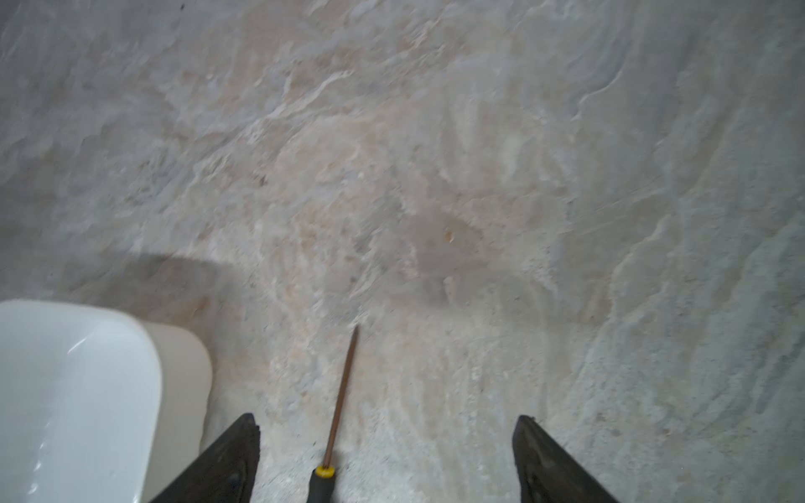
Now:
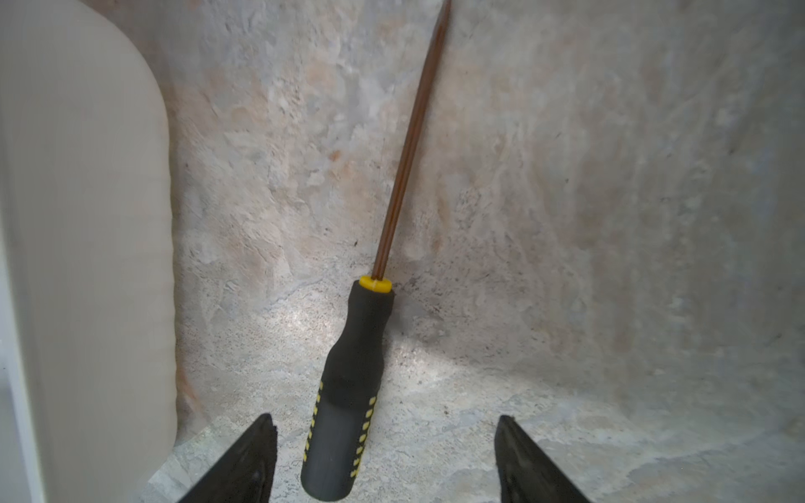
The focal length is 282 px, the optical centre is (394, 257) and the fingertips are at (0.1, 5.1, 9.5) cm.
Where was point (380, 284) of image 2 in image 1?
[327, 472]
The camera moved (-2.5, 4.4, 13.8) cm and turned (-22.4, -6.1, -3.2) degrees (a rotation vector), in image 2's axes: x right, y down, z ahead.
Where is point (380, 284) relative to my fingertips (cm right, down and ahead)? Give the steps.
In image 1: (327, 472)
Lens distortion: small, but non-square pixels can throw off triangulation
Estimated depth ≈ 11.3 cm
Right of the camera = (x - centre x) × depth / focal length = (380 - 394) × 11.3 / 282 = -0.6 cm
Down from the camera = (y - centre y) × depth / focal length = (284 - 257) × 11.3 / 282 = 1.1 cm
From the fingertips = (right, down, depth) - fingertips = (-0.6, 1.1, 11.3) - (0.1, 5.1, 9.5) = (-0.7, -4.0, 1.8) cm
If I closed now, would that point be between the fingertips? no
